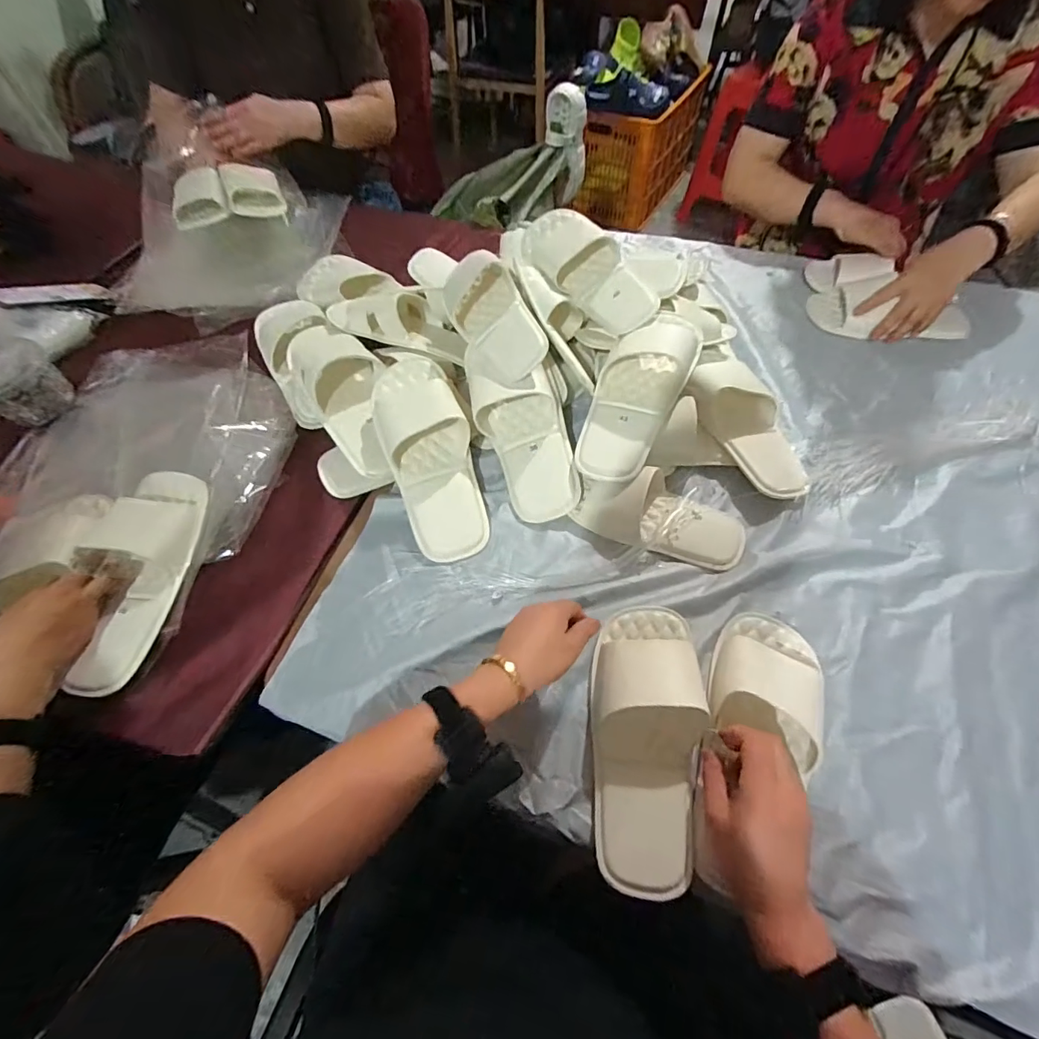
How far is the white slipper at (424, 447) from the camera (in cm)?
60.7
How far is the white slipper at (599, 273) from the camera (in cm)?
66.9
